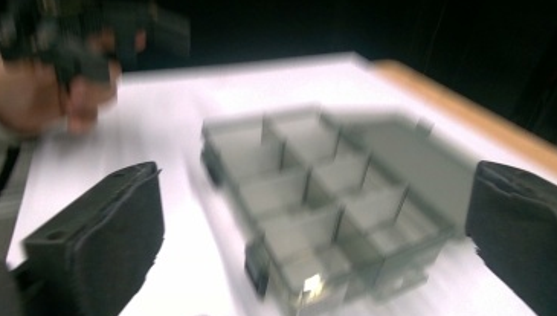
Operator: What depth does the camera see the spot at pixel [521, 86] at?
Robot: 127.2 cm
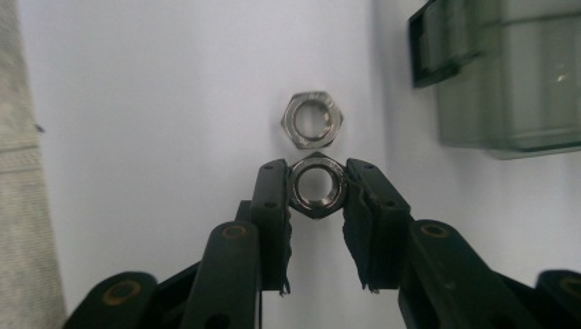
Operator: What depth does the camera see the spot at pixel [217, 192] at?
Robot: 12.5 cm
